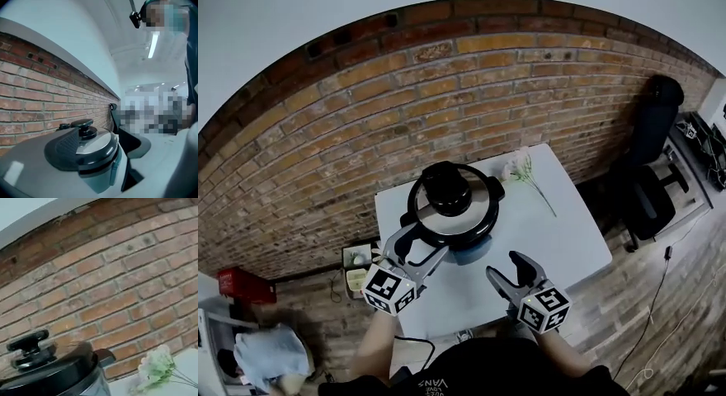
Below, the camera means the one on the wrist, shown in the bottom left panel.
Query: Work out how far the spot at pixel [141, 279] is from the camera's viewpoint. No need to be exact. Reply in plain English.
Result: It's roughly 24 inches from the lens.
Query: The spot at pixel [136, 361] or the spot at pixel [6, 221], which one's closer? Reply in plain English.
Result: The spot at pixel [6, 221] is nearer.
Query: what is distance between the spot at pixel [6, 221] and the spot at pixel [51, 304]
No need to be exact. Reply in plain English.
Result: Approximately 14 inches.
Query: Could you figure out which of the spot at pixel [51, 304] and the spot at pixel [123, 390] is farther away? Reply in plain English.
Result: the spot at pixel [51, 304]
